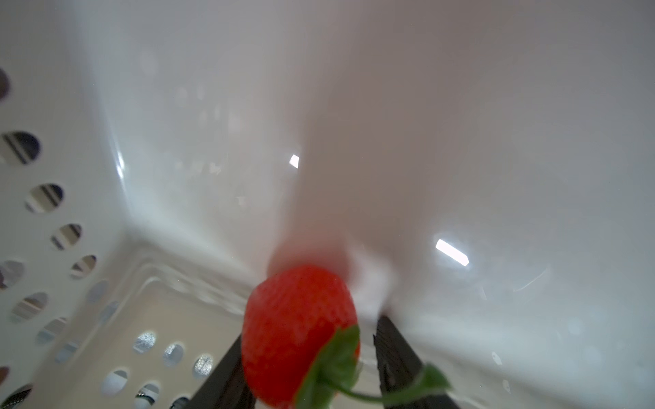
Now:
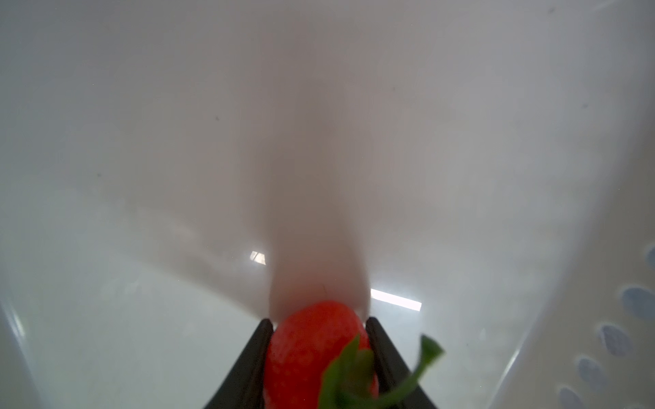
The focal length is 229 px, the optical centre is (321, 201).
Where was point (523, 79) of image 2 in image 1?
out of view
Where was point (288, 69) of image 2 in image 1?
out of view
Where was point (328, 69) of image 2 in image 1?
out of view
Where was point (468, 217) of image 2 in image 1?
out of view
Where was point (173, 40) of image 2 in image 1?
out of view
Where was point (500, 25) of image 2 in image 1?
out of view
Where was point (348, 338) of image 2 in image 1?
on the gripper
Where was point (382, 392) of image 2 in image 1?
on the gripper
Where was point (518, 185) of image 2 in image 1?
out of view
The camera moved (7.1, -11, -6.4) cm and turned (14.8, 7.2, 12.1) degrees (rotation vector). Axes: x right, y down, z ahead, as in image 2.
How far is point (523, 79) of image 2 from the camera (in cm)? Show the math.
In image 1: out of view, so can't triangulate
Depth by eye ≈ 6.7 cm
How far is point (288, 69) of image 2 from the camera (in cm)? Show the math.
In image 1: out of view, so can't triangulate
Depth by eye ≈ 6.9 cm
